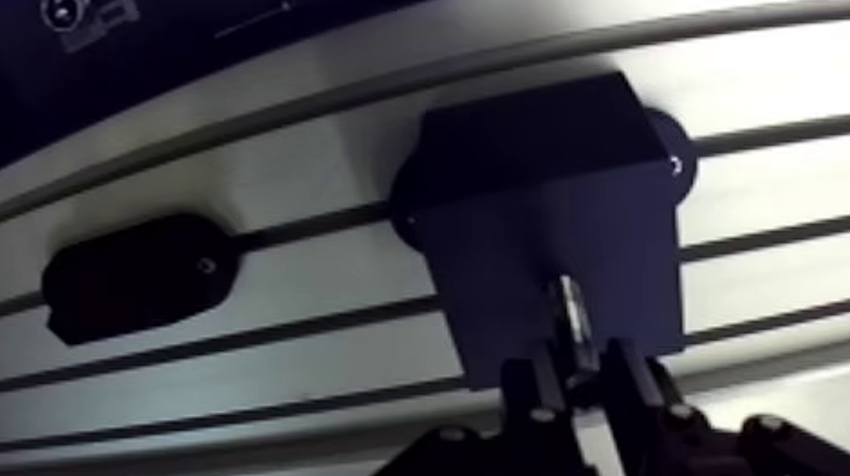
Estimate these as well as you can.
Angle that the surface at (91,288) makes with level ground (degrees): 35
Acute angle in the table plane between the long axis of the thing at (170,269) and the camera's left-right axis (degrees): 15
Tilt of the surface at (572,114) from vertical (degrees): 0
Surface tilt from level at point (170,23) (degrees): 1
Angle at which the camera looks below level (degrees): 56
